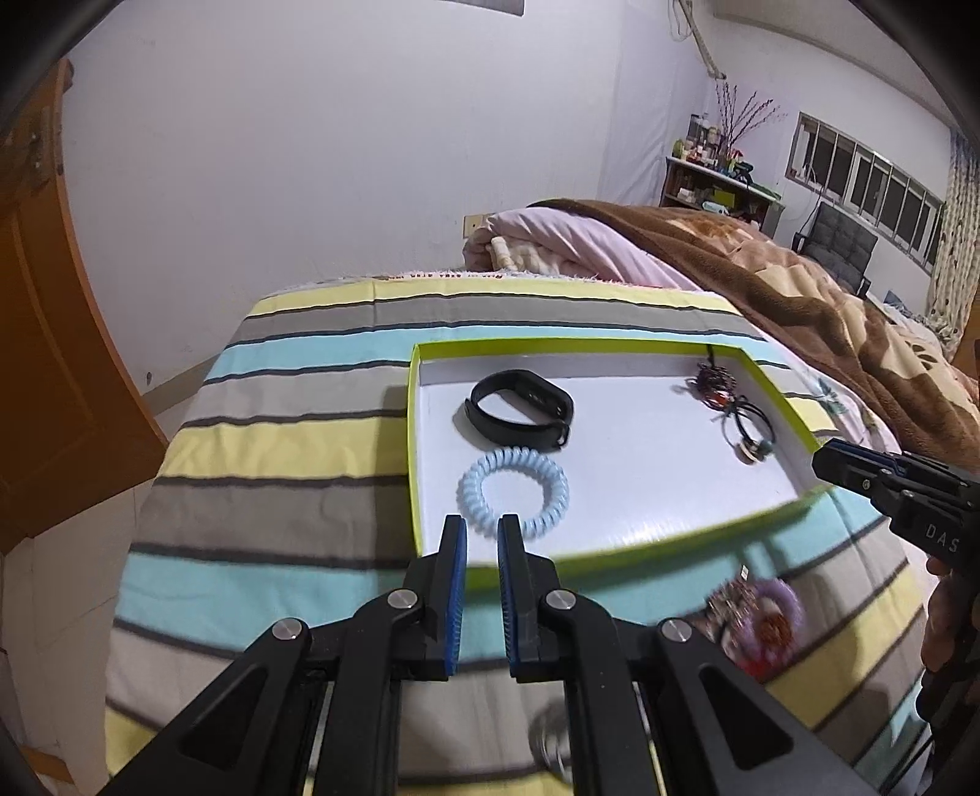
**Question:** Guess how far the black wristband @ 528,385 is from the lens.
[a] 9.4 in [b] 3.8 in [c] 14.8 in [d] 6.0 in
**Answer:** a

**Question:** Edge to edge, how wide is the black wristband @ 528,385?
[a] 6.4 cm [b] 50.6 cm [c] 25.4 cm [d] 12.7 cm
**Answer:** a

